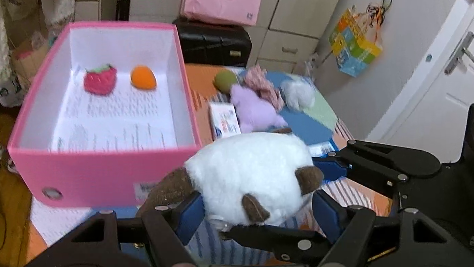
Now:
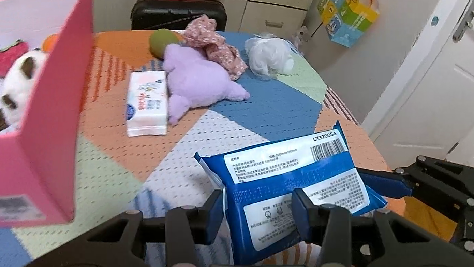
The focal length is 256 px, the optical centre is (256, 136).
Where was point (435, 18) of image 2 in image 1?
[429, 56]
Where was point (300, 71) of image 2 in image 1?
[318, 105]
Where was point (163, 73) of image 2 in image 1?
[232, 106]
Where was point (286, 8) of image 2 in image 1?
[301, 36]
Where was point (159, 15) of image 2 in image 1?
[195, 40]
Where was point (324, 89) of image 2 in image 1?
[335, 120]
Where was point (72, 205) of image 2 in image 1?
hidden
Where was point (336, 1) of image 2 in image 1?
[345, 36]
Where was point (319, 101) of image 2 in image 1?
[331, 128]
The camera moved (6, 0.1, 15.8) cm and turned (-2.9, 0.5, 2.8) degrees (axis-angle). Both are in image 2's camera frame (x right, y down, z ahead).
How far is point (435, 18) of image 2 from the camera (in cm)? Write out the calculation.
In image 1: (429, 56)
Lens distortion: too large to triangulate
Estimated depth ≈ 59.1 cm
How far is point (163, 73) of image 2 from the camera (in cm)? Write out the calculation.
In image 1: (232, 106)
Lens distortion: too large to triangulate
Estimated depth ≈ 27.5 cm
